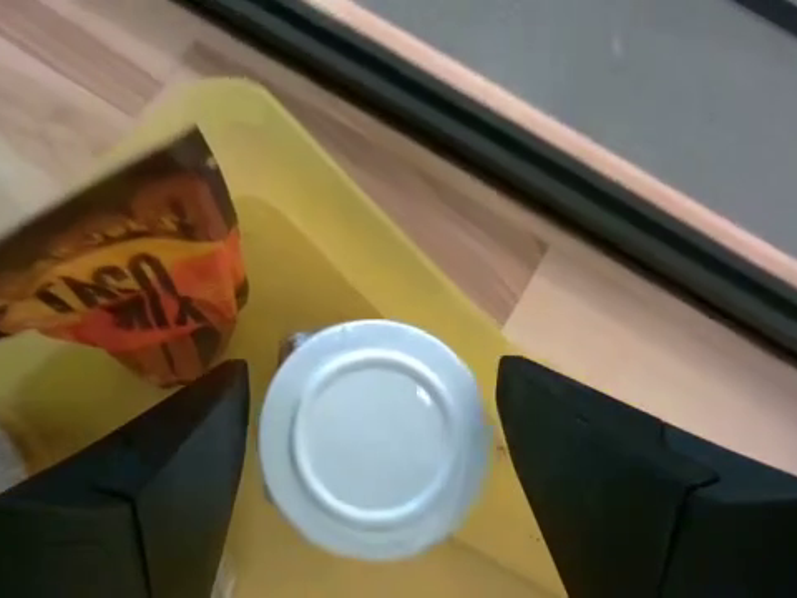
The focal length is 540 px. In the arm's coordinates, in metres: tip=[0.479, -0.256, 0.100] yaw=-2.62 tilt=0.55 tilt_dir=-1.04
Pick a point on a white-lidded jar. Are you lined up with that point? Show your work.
White-lidded jar: pixel (374, 436)
Going straight down, the gripper lands at: (387, 387)
Gap right in the image ≈ -0.003 m
Gap up in the image ≈ -0.010 m
Image right, in the arm's axes = (cos(yaw), sin(yaw)) = (cos(-2.62), sin(-2.62)) = (-0.867, -0.498)
Image up, in the arm's axes = (-sin(yaw), cos(yaw)) = (0.498, -0.867)
Move = gap right × image right + gap up × image up = -0.003 × (-0.867, -0.498) + (-0.010) × (0.498, -0.867) = (-0.002, 0.010) m
Target = tip + move = (0.479, -0.256) + (-0.002, 0.010) = (0.477, -0.246) m
Length of the move = √((-0.002)² + 0.010²) = 0.010 m
Lined up (within 0.02 m)? 0.010 < 0.02, so yes
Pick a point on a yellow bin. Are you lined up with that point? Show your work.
Yellow bin: pixel (304, 233)
Going straight down, the gripper lands at: (387, 387)
Gap right in the image ≈ -0.024 m
Gap up in the image ≈ 0.063 m
Image right, in the arm's axes = (cos(yaw), sin(yaw)) = (cos(-2.62), sin(-2.62)) = (-0.867, -0.498)
Image up, in the arm's axes = (-sin(yaw), cos(yaw)) = (0.498, -0.867)
Move = gap right × image right + gap up × image up = -0.024 × (-0.867, -0.498) + 0.063 × (0.498, -0.867) = (0.052, -0.043) m
Target = tip + move = (0.479, -0.256) + (0.052, -0.043) = (0.531, -0.299) m
Length of the move = √(0.052² + (-0.043)²) = 0.067 m
Lined up (within 0.02 m)? 0.067 ≥ 0.02, so no
